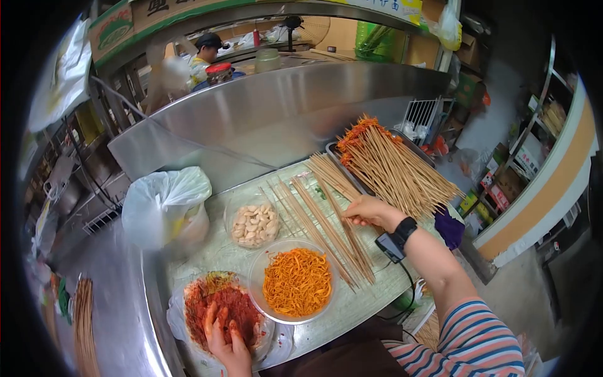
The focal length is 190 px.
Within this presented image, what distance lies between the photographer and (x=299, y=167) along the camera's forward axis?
67.7 cm

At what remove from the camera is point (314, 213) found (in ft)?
1.85

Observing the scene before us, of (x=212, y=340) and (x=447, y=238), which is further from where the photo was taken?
(x=447, y=238)

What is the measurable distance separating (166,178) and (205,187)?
0.12 meters

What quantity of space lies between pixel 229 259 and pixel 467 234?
1.51 m

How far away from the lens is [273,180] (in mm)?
641

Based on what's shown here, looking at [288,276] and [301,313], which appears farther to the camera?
[288,276]

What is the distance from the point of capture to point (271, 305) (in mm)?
335

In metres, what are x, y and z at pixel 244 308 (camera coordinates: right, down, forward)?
(-0.155, 0.257, 0.384)

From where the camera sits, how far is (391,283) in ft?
1.44

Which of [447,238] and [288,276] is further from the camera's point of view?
[447,238]

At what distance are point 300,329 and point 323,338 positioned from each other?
57 millimetres

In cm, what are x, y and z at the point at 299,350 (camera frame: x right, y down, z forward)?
(-2.4, 34.0, 33.8)

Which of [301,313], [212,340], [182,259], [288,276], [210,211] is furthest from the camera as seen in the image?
[210,211]

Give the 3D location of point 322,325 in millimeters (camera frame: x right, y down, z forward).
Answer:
(28, 293, 379)

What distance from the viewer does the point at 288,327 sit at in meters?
0.35

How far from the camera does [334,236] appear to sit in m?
0.52

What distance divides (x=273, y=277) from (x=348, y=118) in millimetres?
662

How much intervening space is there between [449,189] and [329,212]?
16.43 inches

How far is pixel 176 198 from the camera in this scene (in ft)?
1.24

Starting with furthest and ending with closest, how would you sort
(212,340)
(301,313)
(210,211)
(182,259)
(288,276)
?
(210,211) > (182,259) > (288,276) > (301,313) > (212,340)

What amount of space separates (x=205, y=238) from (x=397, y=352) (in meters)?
0.55

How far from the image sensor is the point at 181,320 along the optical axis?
0.33m
